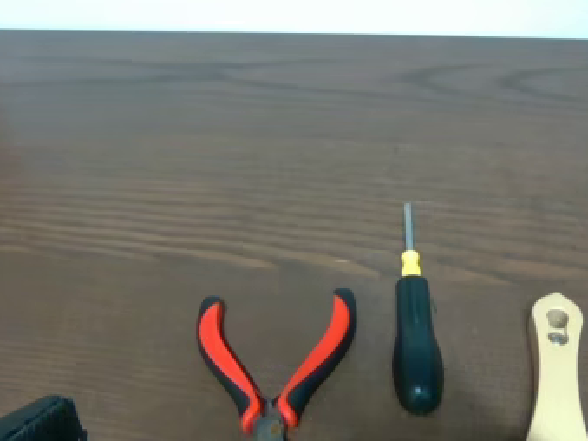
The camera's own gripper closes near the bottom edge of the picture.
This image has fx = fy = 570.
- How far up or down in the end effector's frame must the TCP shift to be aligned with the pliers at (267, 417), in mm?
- The up/down move of the end effector in its own frame that lines it up with the pliers at (267, 417) is 115 mm down.
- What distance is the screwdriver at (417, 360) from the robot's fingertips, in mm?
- Roughly 174 mm.
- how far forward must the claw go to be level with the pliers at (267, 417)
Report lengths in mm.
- Close to 122 mm.
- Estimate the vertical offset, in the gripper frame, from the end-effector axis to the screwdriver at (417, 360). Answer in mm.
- The up/down offset of the screwdriver at (417, 360) from the tool axis, in the gripper frame, is 98 mm down.
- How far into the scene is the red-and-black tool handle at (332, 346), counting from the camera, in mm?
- 283 mm or so.
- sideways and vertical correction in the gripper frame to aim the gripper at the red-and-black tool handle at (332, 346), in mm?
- Move the gripper 12 mm to the left and 103 mm down.
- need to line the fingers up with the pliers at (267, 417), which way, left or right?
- That's left.
